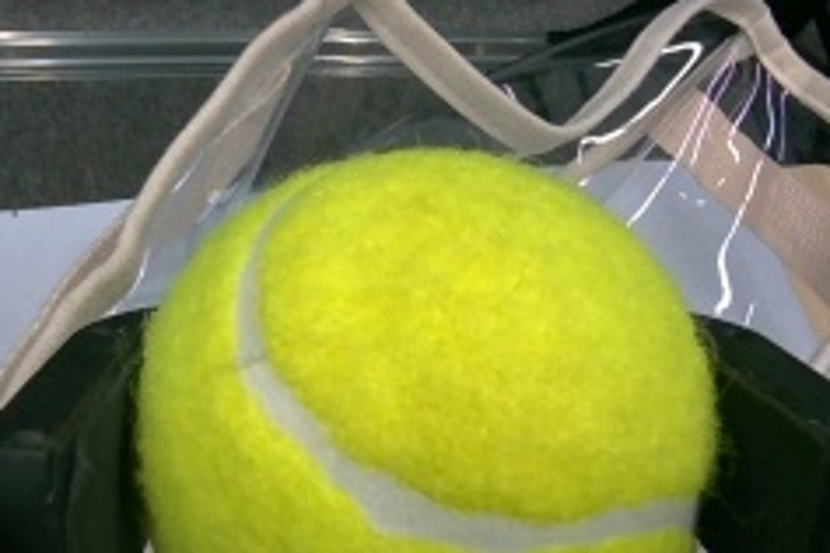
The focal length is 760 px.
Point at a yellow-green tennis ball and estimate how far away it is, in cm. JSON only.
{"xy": [425, 425], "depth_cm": 6.7}
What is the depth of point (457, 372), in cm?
6.8
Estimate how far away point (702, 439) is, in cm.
7.8
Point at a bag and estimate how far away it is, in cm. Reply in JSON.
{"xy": [775, 187], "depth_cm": 29.6}
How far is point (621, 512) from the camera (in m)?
0.07
